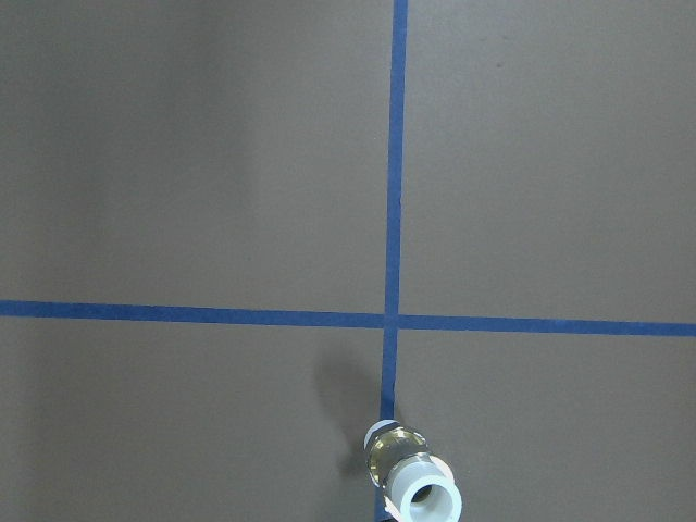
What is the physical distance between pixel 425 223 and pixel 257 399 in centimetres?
16.8

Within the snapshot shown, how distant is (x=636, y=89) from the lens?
1.239ft

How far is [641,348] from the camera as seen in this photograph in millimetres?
379

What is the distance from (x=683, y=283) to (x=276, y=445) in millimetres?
325

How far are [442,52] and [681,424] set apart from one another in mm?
332

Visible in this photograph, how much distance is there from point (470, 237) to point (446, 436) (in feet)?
0.468

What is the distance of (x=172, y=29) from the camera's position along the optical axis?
33.2cm

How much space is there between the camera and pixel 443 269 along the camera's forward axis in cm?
35.8

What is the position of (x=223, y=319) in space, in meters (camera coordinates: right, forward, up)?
(-0.083, 0.338, -0.038)

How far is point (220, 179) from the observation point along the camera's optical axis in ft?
1.106

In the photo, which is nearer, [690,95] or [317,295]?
[317,295]

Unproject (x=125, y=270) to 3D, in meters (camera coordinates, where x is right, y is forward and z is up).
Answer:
(-0.145, 0.329, -0.005)

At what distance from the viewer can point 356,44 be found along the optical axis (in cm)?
34.9

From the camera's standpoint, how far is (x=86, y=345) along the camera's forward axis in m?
0.326

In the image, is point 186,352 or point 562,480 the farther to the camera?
point 562,480

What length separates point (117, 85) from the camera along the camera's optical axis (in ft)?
1.076

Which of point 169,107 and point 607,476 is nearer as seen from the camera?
point 169,107

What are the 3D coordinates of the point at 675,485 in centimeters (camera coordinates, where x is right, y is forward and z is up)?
(25.1, 38.3, -17.0)

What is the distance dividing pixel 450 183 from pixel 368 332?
0.395ft

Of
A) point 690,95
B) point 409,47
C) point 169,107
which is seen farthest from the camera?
point 690,95

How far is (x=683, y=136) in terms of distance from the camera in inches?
15.08

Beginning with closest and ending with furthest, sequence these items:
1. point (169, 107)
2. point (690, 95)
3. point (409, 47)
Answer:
point (169, 107) < point (409, 47) < point (690, 95)

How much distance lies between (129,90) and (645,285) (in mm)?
391
